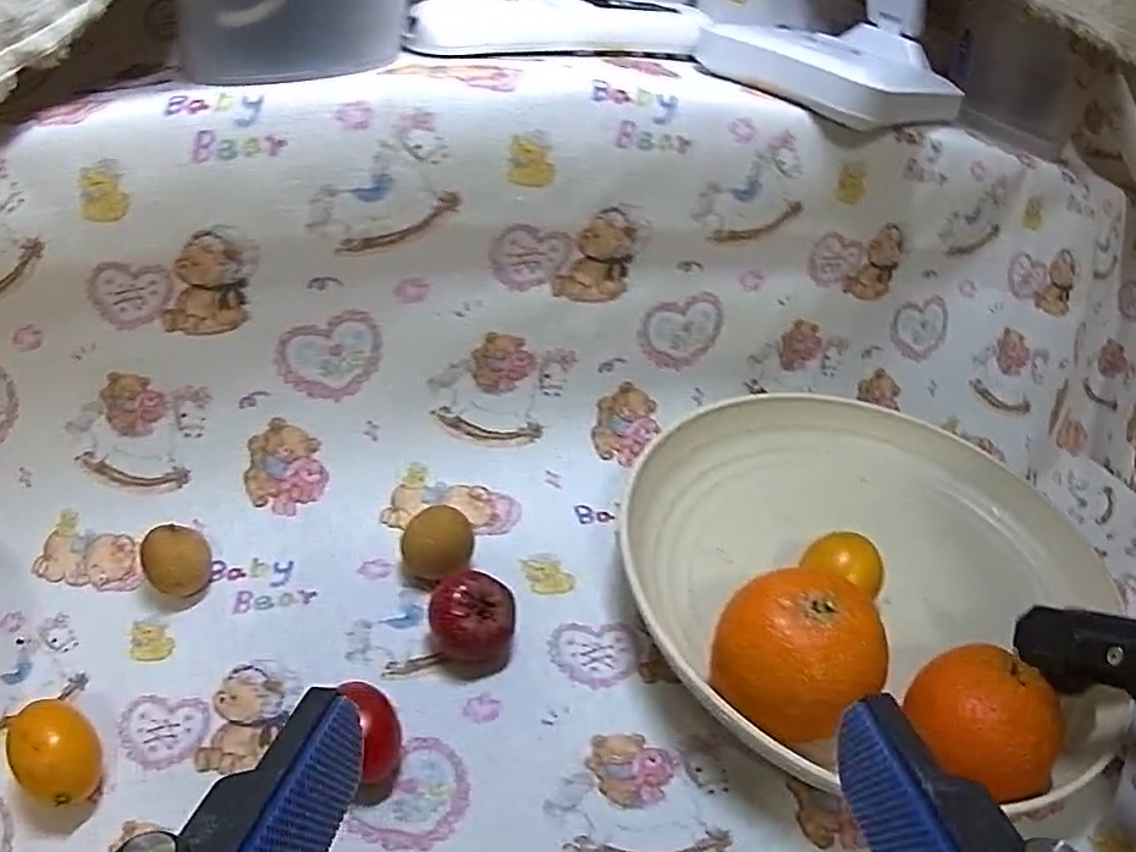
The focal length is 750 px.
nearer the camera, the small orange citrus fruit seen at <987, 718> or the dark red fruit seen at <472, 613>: small orange citrus fruit
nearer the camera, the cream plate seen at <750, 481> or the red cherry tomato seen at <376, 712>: red cherry tomato
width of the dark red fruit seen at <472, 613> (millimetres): 25
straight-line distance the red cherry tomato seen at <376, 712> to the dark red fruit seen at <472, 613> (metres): 0.04
